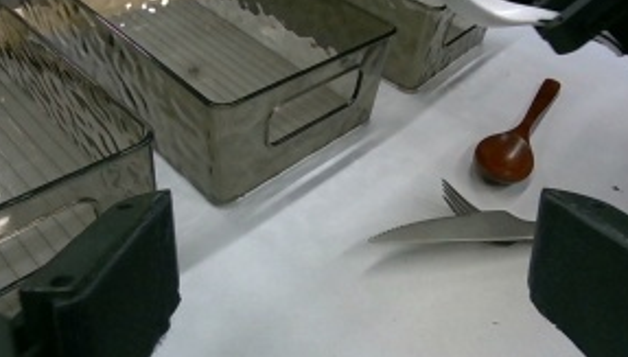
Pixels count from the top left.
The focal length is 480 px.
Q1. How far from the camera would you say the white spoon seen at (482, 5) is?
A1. Close to 24.3 cm.

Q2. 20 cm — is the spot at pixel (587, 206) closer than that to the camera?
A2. yes

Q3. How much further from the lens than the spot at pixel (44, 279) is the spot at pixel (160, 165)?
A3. I'd say 24.1 cm.

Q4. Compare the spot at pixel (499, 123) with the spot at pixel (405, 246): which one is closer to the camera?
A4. The spot at pixel (405, 246) is nearer the lens.

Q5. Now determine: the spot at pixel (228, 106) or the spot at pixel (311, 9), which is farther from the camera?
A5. The spot at pixel (311, 9).

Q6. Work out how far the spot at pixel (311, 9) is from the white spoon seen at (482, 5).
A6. Estimated: 15.7 cm.

